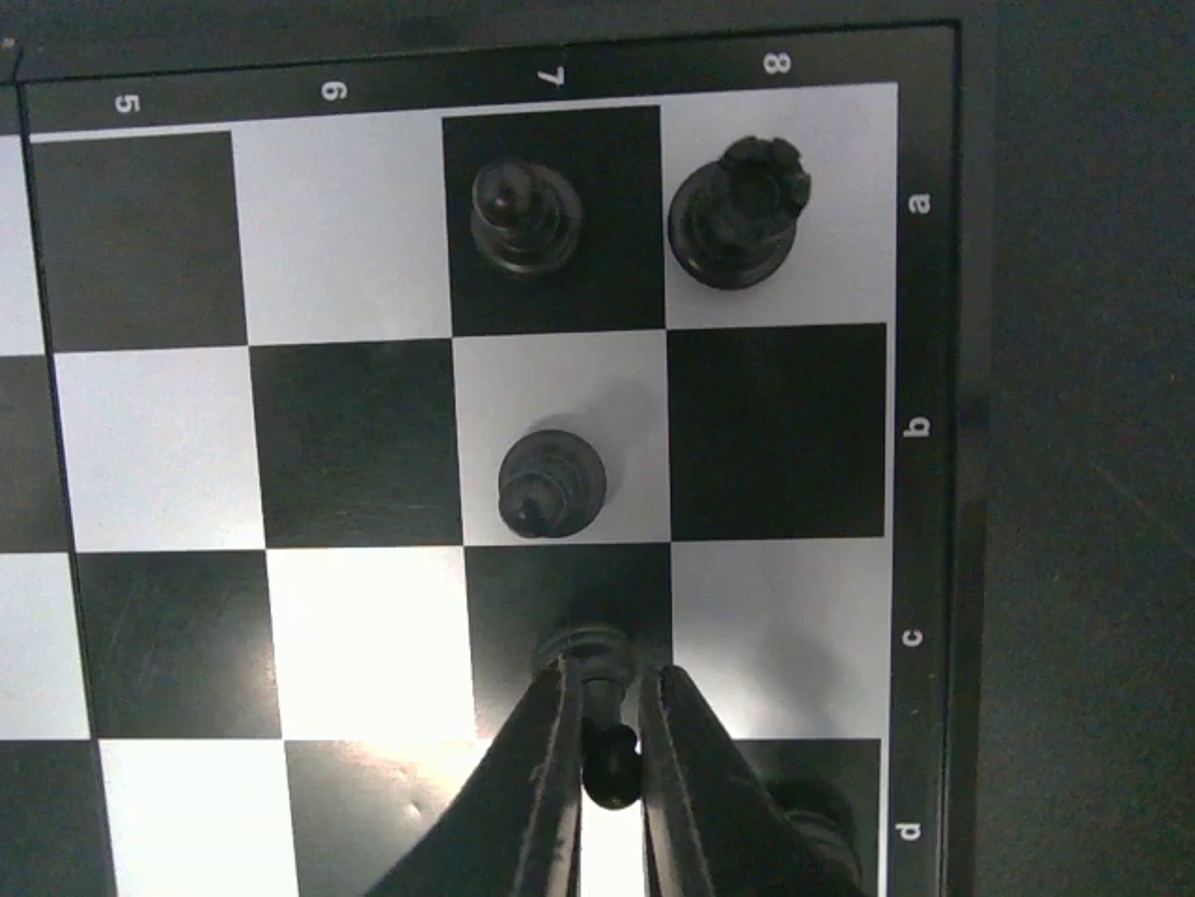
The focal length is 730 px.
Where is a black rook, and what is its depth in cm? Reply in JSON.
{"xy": [742, 210], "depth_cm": 7.8}
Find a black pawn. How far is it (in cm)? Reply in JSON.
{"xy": [609, 763], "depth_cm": 9.3}
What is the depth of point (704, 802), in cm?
5.9
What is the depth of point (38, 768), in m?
0.121
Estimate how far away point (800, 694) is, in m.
0.111
